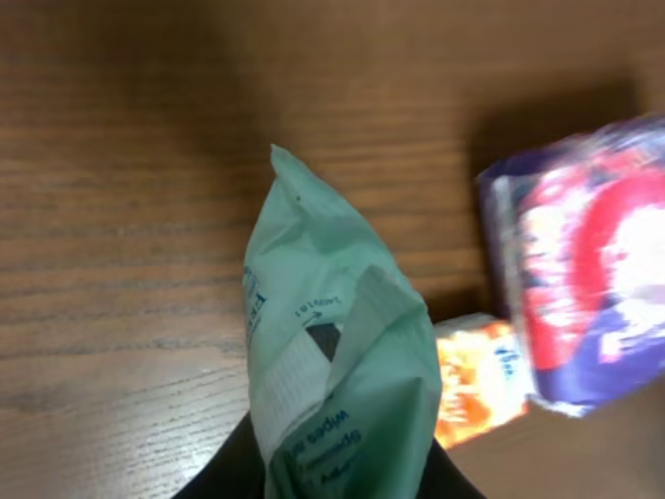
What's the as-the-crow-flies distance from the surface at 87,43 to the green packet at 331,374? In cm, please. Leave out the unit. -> 17.5
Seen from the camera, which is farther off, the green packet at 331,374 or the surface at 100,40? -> surface at 100,40
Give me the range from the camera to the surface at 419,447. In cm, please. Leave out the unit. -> 6.4
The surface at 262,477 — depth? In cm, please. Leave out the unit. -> 6.5
